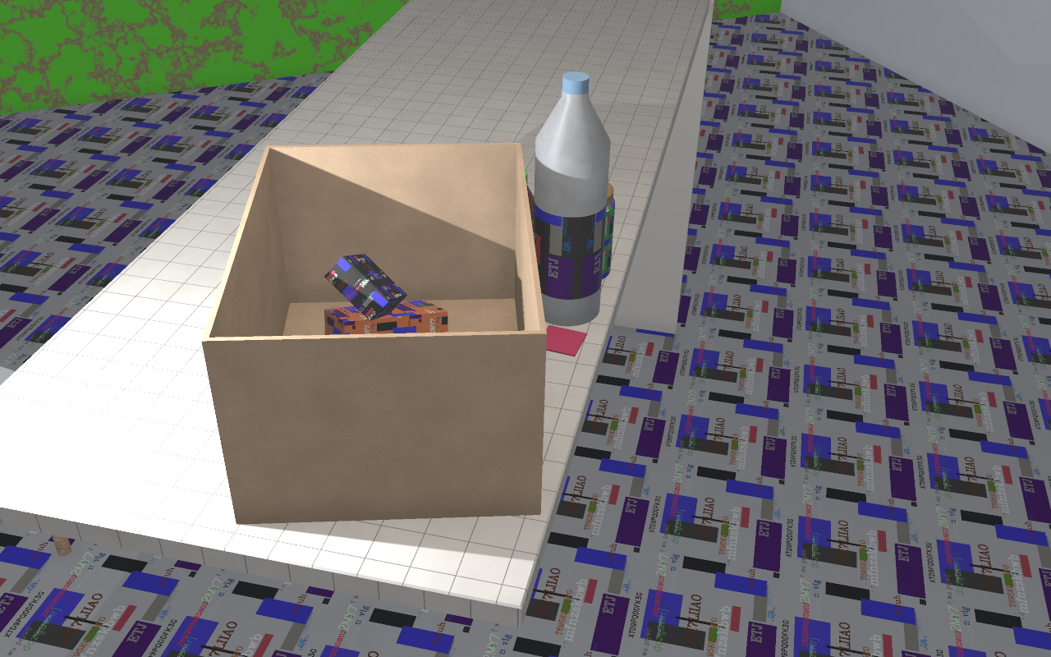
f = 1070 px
Query: How far does the camera sit from pixel column 608, row 143, in feet? Tell me briefly.
Result: Roughly 4.1 ft.
Query: From the viewpoint of this shot, is the tile at column 564, row 340 under 10 ft away?
Result: yes
Query: As seen in the photo, which lies farther from the camera: pixel column 463, row 291 or the box at column 365, row 286? Answer in a sentence.
Result: It would be pixel column 463, row 291.
Query: What distance is pixel column 370, row 484 from the camera at, in feet? Tell me briefly.
Result: Somewhere near 3.4 ft.
Query: How far apart, point to point, are the bottle at column 571, row 205 and the tile at column 564, row 340, in feet? Answer in a sentence.
Result: It comes to 0.6 ft.
